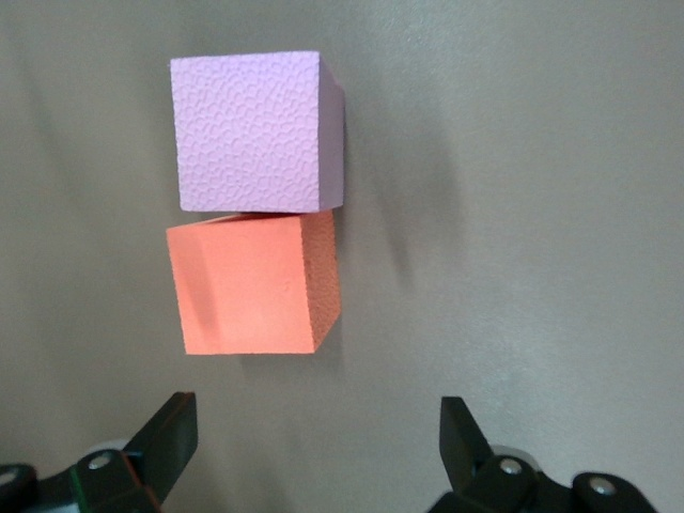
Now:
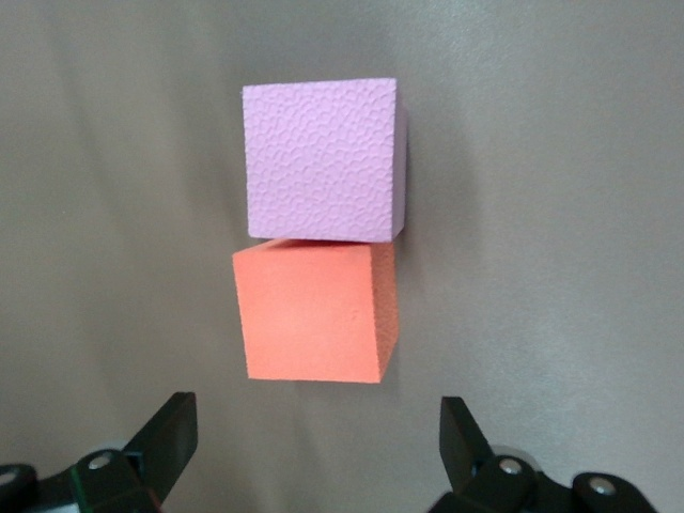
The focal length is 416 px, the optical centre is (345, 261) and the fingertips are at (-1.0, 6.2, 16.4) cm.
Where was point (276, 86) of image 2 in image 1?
[203, 58]
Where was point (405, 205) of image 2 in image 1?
[344, 183]
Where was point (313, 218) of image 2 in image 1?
[243, 190]
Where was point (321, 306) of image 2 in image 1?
[255, 278]
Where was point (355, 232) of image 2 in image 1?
[284, 203]
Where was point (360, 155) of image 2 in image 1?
[287, 127]
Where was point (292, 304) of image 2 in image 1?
[226, 277]
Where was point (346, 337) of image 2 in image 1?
[280, 308]
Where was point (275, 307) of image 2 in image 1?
[209, 281]
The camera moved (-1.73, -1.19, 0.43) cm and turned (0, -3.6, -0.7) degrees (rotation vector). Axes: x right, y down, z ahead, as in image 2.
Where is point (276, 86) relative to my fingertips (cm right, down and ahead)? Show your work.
Match in image 1: (203, 58)
Lens distortion: small
Without the rotation = (203, 58) rotated by (0, 3.6, 0.7) degrees = (234, 60)
Disparity in x = 234 - 276 = -42 px
Pixels from centre = 234 - 345 = -111 px
Depth = (focal length * move right - pixels from centre * move ahead) / disparity = (416 * (-1.73) - (-111) * 0.43) / (-42) = (-719.68 - (-47.73)) / (-42) = -671.95 / (-42) = 16.0 cm
Right of the camera = (x - centre x) * depth / focal length = (276 - 345) * 16.0 / 416 = -2.7 cm
Down from the camera = (y - centre y) * depth / focal length = (86 - 261) * 16.0 / 416 = -6.7 cm
Offset = (right, down, depth) - fingertips = (-2.7, -6.7, 16.0) - (-1.0, 6.2, 16.4) = (-1.7, -12.9, -0.4) cm
Would the fingertips close on that exact spot? no
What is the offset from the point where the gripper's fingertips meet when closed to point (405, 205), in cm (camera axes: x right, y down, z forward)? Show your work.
Match in image 1: (344, 183)
Lens distortion: small
Without the rotation = (344, 183) rotated by (0, 3.6, 0.7) degrees = (371, 183)
Disparity in x = 371 - 405 = -34 px
Pixels from centre = 371 - 345 = 26 px
Depth = (focal length * move right - pixels from centre * move ahead) / disparity = (416 * (-1.73) - 26 * 0.43) / (-34) = (-719.68 - 11.18) / (-34) = -730.86 / (-34) = 21.5 cm
Right of the camera = (x - centre x) * depth / focal length = (405 - 345) * 21.5 / 416 = 3.1 cm
Down from the camera = (y - centre y) * depth / focal length = (205 - 261) * 21.5 / 416 = -2.9 cm
Offset = (right, down, depth) - fingertips = (3.1, -2.9, 21.5) - (-1.0, 6.2, 16.4) = (4.1, -9.1, 5.1) cm
Would the fingertips close on that exact spot? no
